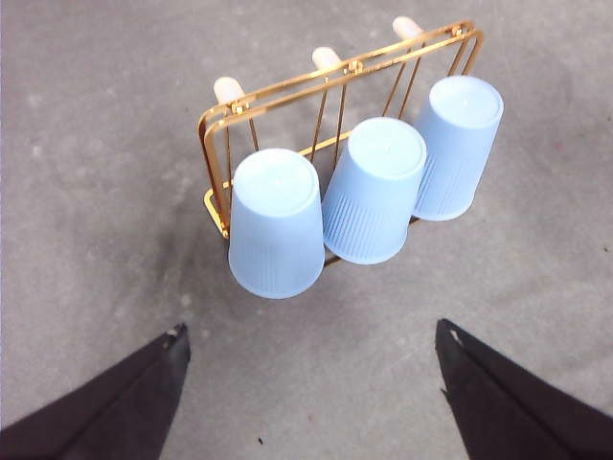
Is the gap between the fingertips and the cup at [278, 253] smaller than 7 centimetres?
No.

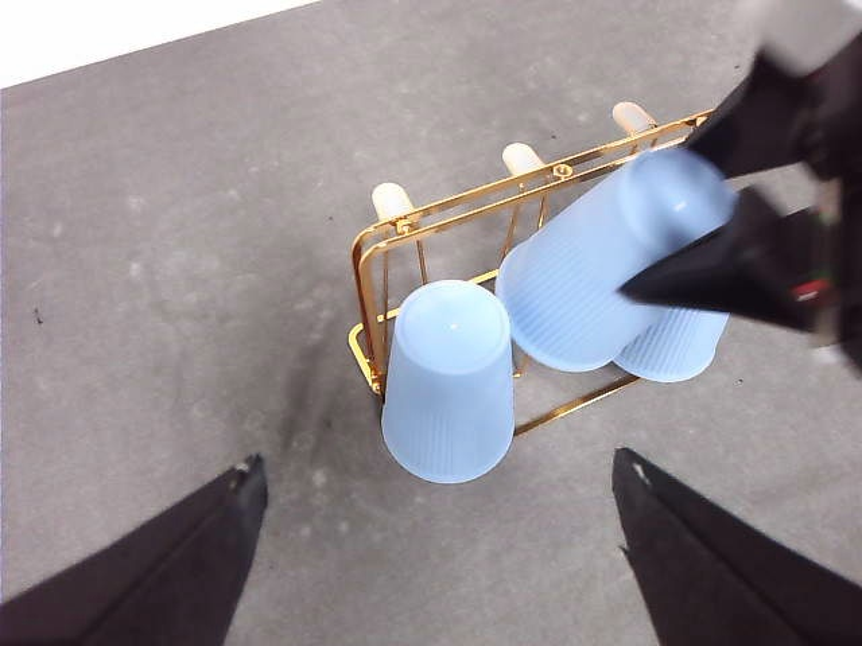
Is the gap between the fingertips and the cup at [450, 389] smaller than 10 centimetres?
No.

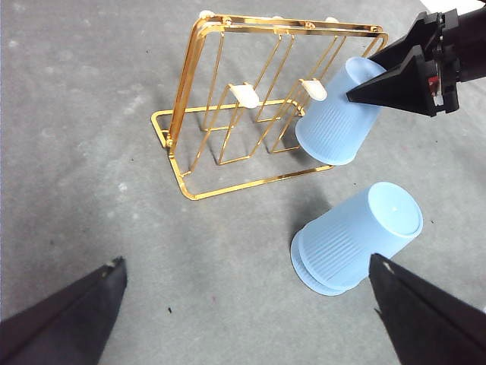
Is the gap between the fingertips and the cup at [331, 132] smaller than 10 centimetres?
No.

